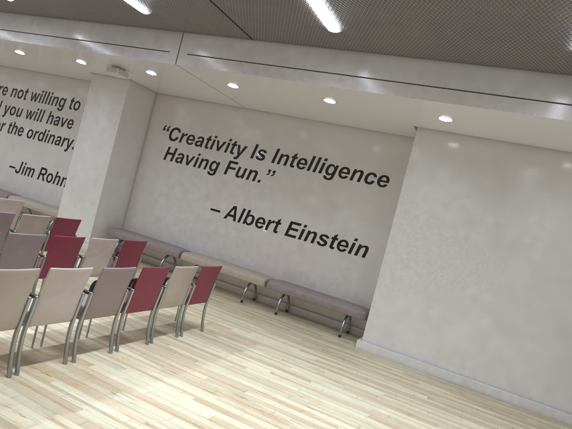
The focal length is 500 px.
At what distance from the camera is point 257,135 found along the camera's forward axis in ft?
31.4

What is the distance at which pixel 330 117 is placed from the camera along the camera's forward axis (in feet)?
27.8

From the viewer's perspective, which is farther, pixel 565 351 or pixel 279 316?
pixel 279 316

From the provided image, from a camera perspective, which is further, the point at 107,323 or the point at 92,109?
the point at 92,109

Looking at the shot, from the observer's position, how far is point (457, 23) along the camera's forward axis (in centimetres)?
491

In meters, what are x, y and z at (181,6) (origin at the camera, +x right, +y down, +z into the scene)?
(-1.36, -2.71, 6.45)

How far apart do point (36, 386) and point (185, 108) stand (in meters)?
7.39

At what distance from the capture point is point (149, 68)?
8281 mm

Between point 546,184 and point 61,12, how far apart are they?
7.93 meters

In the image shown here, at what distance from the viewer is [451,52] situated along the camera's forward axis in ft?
18.6

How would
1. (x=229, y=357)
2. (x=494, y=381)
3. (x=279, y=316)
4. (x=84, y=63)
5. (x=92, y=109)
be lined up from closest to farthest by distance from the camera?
(x=229, y=357) < (x=494, y=381) < (x=279, y=316) < (x=84, y=63) < (x=92, y=109)

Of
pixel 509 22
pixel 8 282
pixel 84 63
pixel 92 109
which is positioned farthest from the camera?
pixel 92 109

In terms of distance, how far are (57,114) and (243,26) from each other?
23.0 feet

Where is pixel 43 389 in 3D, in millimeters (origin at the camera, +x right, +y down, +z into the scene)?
(-1852, 1332, 3779)

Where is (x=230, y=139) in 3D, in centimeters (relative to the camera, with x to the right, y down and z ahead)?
(-110, -150, 980)

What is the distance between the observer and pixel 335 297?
8.40 metres

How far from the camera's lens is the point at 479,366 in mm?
6943

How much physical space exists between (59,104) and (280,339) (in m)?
8.30

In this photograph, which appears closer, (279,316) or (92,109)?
(279,316)

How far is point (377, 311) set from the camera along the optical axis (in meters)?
7.55

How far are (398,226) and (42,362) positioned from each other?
5148 millimetres

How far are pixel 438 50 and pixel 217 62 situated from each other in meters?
3.17

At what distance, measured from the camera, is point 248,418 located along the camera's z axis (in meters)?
4.20
